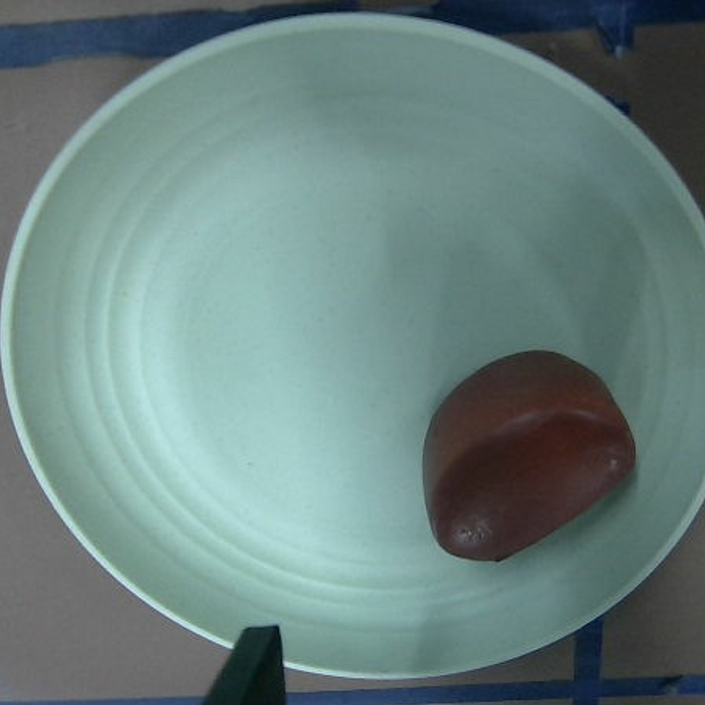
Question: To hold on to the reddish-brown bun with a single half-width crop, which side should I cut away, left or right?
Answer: left

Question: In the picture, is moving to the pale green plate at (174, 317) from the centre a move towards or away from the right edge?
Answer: away from

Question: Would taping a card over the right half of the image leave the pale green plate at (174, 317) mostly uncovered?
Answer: yes

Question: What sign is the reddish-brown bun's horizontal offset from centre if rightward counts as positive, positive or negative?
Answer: positive

